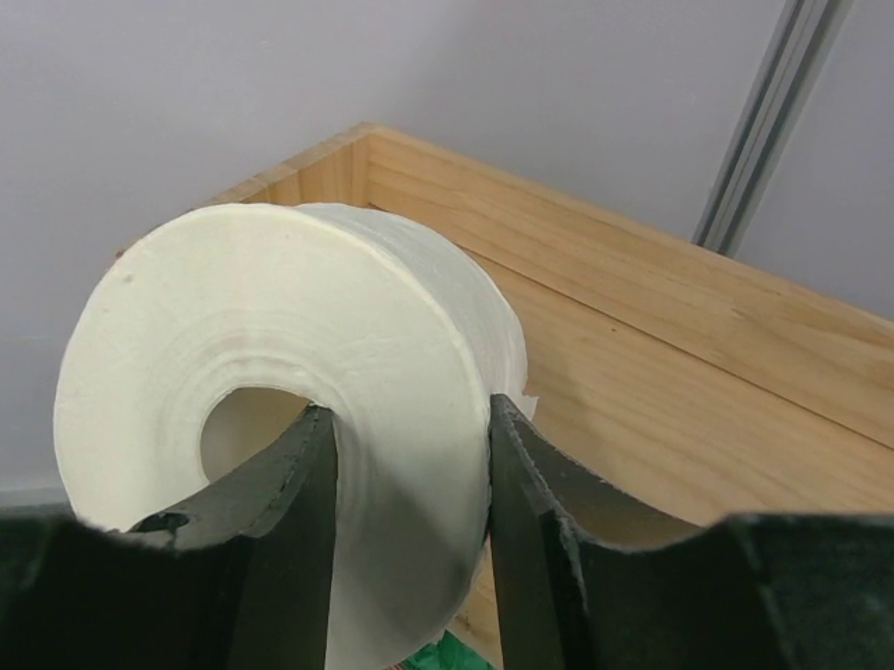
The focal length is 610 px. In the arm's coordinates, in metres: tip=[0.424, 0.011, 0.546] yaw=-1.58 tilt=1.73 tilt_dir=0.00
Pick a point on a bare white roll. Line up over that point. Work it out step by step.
Bare white roll: at (252, 321)
Going straight down, the gripper lands at: (415, 406)
Error right in the picture: about -0.036 m
Error up in the picture: about -0.001 m
Picture right, in the arm's axes = (cos(yaw), sin(yaw)) = (cos(-1.58), sin(-1.58)) = (-0.009, -1.000)
Picture up, in the arm's axes = (-sin(yaw), cos(yaw)) = (1.000, -0.009)
Move = error right * picture right + error up * picture up = -0.036 * (-0.009, -1.000) + (-0.001) * (1.000, -0.009) = (-0.001, 0.036) m
New position = tip + move = (0.424, 0.011) + (-0.001, 0.036) = (0.423, 0.047) m
Length of the move = sqrt((-0.001)^2 + 0.036^2) = 0.036 m
Lined up before moving (within 0.02 m)? 0.036 >= 0.02, so no
